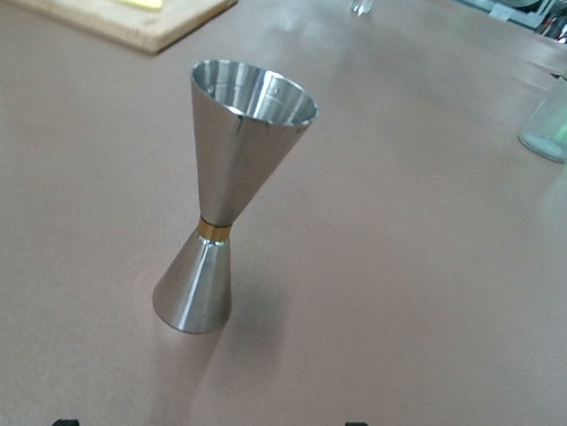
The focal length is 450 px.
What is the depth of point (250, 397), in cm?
19.9
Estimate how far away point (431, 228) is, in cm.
35.3
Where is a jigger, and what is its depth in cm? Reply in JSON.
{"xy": [227, 210], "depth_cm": 17.8}
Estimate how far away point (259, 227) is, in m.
0.292
